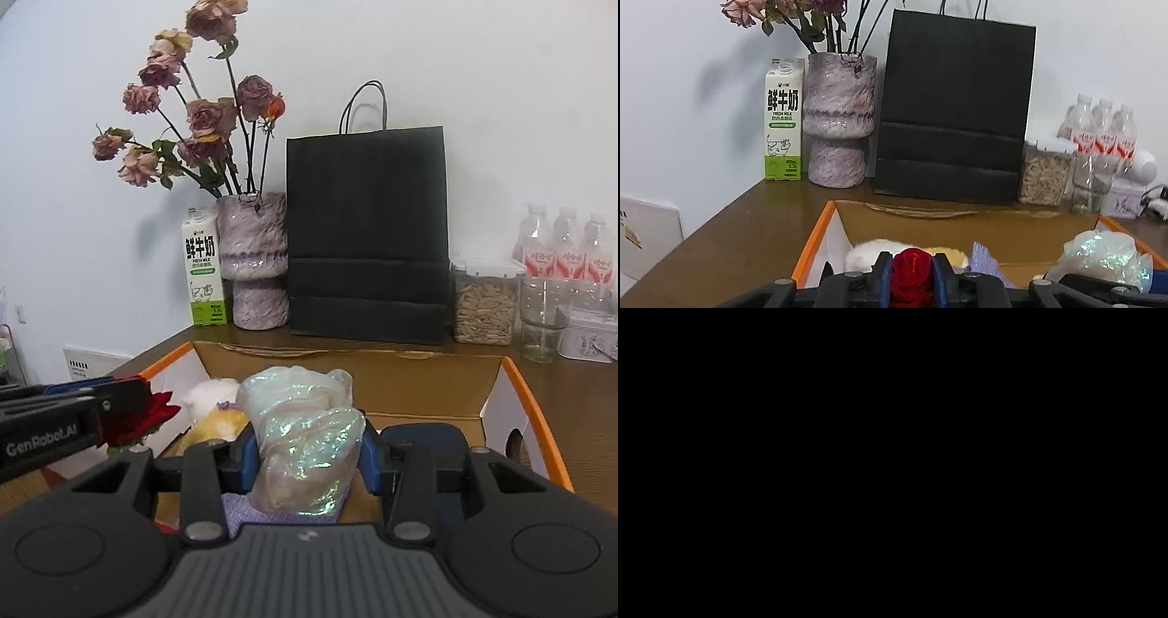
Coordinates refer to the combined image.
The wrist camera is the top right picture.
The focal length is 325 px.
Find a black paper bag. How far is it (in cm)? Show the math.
Location: (955, 107)
Opposite edges: (880, 102), (1027, 115)
Size in the image = √((1027 - 880)² + (115 - 102)²) = 148 px
Physical size ≈ 25.1 cm
Depth = focal length · physical size / size in the image = 325 · 25.1 / 148 = 55.1 cm
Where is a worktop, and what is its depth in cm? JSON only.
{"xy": [743, 237], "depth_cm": 36.9}
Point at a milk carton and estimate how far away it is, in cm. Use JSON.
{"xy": [783, 120], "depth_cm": 55.3}
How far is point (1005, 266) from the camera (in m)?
0.361
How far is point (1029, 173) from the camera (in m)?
0.563
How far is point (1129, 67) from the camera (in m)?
0.593
